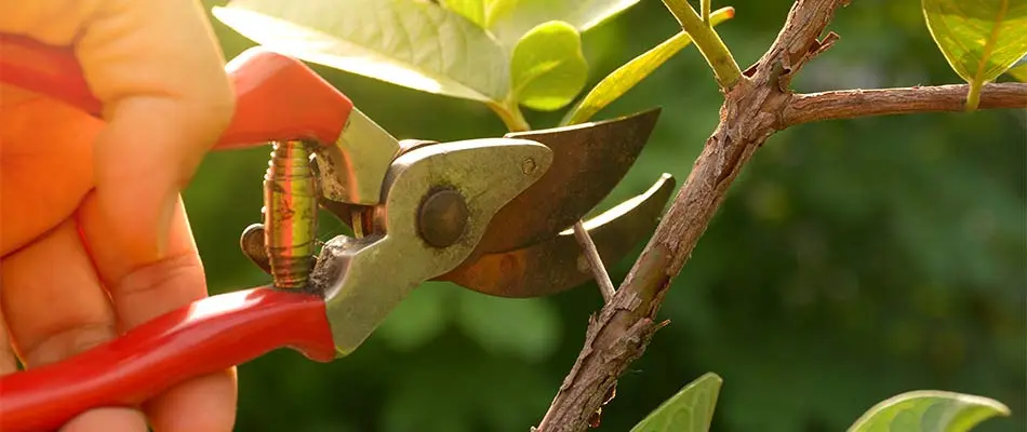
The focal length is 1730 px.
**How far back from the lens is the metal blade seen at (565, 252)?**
Roughly 42.5 centimeters from the viewpoint.

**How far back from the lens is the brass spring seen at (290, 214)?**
Roughly 36.8 centimeters from the viewpoint.

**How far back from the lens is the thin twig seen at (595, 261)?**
Roughly 42.0 centimeters from the viewpoint.

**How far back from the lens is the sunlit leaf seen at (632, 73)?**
Roughly 41.4 centimeters from the viewpoint.

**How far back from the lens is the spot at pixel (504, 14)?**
Roughly 43.3 centimeters from the viewpoint.

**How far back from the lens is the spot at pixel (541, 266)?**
Roughly 42.0 centimeters from the viewpoint.

